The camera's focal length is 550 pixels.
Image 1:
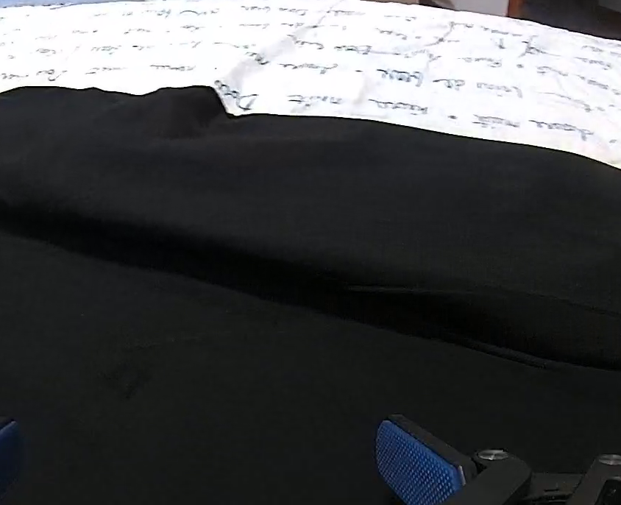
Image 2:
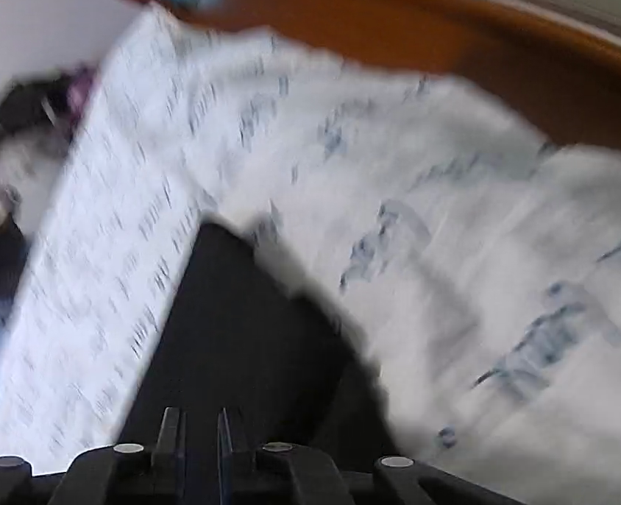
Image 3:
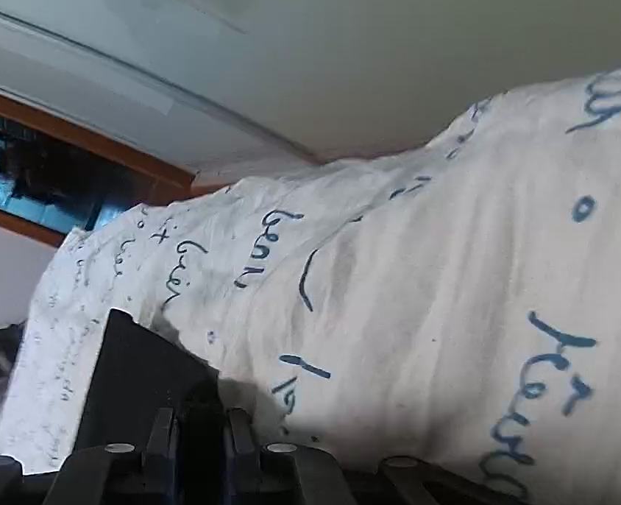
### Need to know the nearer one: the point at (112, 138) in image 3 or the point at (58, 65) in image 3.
The point at (58, 65) in image 3.

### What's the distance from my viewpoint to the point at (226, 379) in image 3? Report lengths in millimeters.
~154 mm.

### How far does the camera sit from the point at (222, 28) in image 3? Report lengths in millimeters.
~554 mm.

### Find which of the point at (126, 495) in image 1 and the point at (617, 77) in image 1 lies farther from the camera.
The point at (617, 77) in image 1.

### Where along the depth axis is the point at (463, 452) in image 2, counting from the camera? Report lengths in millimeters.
~127 mm.

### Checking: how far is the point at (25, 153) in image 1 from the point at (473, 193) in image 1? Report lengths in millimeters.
~250 mm.

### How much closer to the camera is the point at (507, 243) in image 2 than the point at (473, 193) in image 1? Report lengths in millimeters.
133 mm.

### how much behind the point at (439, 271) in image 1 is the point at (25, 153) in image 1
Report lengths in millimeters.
~69 mm.

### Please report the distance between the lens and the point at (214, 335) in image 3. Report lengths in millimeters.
~171 mm.

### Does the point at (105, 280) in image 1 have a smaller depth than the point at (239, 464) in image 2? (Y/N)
N.

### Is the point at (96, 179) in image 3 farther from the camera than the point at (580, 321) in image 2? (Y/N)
Y.

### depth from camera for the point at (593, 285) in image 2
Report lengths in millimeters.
~117 mm.

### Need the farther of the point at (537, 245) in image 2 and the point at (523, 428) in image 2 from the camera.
The point at (537, 245) in image 2.

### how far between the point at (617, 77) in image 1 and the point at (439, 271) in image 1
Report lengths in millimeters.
~405 mm.

